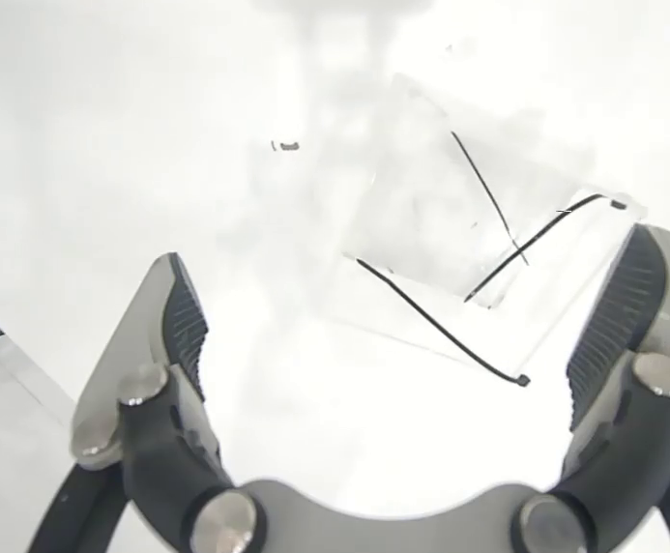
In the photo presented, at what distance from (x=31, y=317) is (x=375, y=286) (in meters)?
0.197

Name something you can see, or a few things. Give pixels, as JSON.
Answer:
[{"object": "clear plastic sheet", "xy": [413, 184]}]

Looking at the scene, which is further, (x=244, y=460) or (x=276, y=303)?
(x=244, y=460)

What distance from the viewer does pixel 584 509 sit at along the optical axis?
2.37 inches

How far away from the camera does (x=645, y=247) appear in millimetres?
81

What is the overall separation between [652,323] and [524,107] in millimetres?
117

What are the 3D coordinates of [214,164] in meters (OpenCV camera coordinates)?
(-0.052, -0.051, 0.196)

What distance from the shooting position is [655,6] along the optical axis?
12.7 centimetres

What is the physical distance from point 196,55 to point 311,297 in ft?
0.406

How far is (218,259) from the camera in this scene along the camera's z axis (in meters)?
0.228

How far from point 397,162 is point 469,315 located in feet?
0.301

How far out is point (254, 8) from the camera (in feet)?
0.506

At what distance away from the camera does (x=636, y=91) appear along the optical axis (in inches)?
5.67

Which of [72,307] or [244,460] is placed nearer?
[72,307]

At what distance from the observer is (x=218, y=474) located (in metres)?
0.076

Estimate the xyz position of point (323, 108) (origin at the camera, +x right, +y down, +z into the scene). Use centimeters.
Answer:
(-0.4, -7.0, 17.2)

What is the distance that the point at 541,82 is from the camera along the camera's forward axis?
149 millimetres
